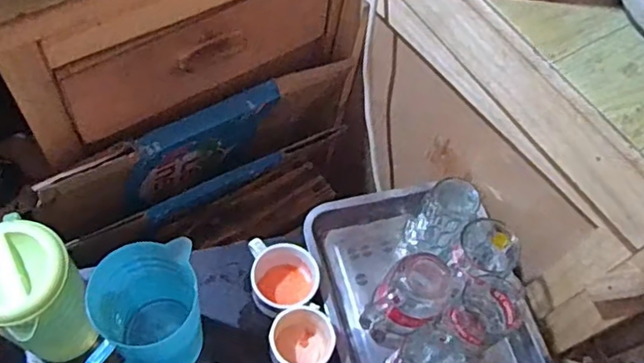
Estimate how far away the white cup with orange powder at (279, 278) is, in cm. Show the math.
Edges: (272, 244), (272, 317)
Actual size ≈ 9.5 cm
Size in the image = 317 − 244 = 73 px
Focal length ≈ 580 px
Depth = focal length × actual size ÷ size in the image = 580 × 9.5 ÷ 73 = 75.5 cm
